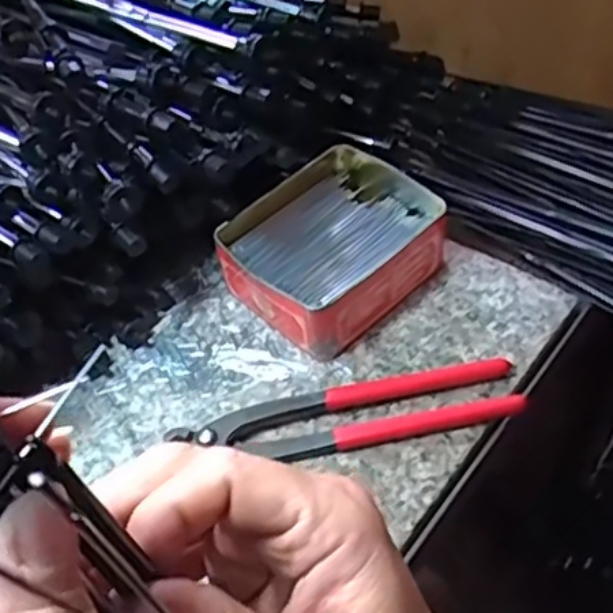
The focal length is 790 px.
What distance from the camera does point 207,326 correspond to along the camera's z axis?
502 millimetres

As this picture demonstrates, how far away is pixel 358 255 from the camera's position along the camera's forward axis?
50.1 centimetres

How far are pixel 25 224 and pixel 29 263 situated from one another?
3.5 centimetres

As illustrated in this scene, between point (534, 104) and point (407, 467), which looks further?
point (534, 104)

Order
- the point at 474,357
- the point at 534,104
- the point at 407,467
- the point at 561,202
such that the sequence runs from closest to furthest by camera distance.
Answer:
the point at 407,467 → the point at 474,357 → the point at 561,202 → the point at 534,104

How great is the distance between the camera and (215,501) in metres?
0.198

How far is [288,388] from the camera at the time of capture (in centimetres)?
46.1

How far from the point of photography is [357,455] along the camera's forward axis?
43.0cm

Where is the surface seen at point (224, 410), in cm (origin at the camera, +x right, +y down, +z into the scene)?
(-4.8, 6.1, 46.1)

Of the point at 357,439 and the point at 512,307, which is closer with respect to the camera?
the point at 357,439

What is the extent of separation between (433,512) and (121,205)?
233mm

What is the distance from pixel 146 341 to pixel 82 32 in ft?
0.683

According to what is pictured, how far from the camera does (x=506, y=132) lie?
1.960 ft

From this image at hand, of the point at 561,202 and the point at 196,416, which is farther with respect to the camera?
the point at 561,202

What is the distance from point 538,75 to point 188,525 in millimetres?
525

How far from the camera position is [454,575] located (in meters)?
1.036

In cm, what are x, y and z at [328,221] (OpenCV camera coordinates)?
(1.5, -5.6, 52.1)

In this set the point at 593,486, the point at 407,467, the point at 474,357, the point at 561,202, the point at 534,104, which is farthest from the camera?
the point at 593,486

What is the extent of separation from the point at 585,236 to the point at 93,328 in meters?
0.316

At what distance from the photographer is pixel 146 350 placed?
19.38 inches

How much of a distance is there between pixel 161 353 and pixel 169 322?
27mm

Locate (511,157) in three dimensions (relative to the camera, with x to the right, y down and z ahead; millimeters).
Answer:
(149, -108, 577)

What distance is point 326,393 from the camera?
447 mm
